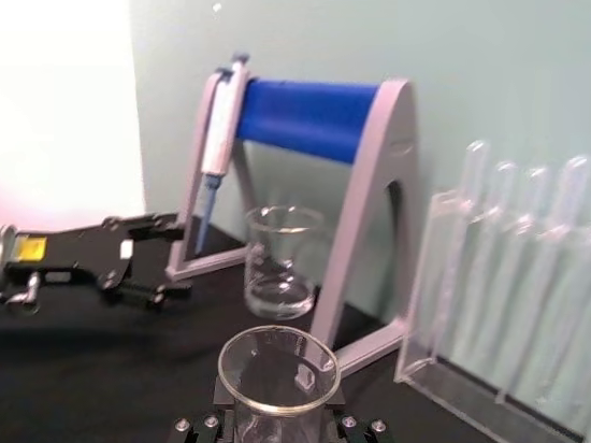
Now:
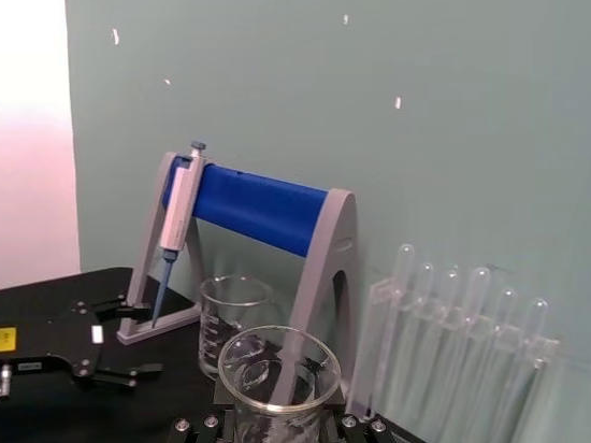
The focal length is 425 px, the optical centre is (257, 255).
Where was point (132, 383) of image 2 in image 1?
[158, 298]
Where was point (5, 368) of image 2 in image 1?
[33, 276]
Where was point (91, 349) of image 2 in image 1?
[120, 264]
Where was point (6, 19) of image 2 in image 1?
out of view
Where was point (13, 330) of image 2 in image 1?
[43, 240]
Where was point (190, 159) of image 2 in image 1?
[232, 72]
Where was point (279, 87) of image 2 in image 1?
out of view
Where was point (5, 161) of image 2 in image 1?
[70, 110]
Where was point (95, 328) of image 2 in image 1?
[124, 243]
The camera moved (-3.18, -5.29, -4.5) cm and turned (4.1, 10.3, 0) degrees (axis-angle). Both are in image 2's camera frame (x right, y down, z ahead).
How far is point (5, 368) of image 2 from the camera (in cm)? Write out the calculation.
Match in image 1: (33, 276)
Lens distortion: small
Without the rotation = (33, 276) rotated by (-4.1, -10.3, 0) degrees = (-78, 311)
Shift in x = -78 − 5 = -83 px
Pixels from centre = -78 − 257 = -335 px
Depth = (focal length × move right − pixels from centre × move ahead) ÷ shift = (425 × (-3.18) − (-335) × (-4.5)) ÷ (-83) = (-1351.5 − 1507.5) ÷ (-83) = -2859 ÷ (-83) = 34.4 cm
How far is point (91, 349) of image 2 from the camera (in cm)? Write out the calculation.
Match in image 1: (120, 264)
Lens distortion: small
Without the rotation = (120, 264) rotated by (-4.1, -10.3, 0) degrees = (29, 297)
Shift in x = 29 − 91 = -62 px
Pixels from centre = 29 − 257 = -228 px
Depth = (focal length × move right − pixels from centre × move ahead) ÷ shift = (425 × (-3.18) − (-228) × (-4.5)) ÷ (-62) = (-1351.5 − 1026) ÷ (-62) = -2377.5 ÷ (-62) = 38.3 cm
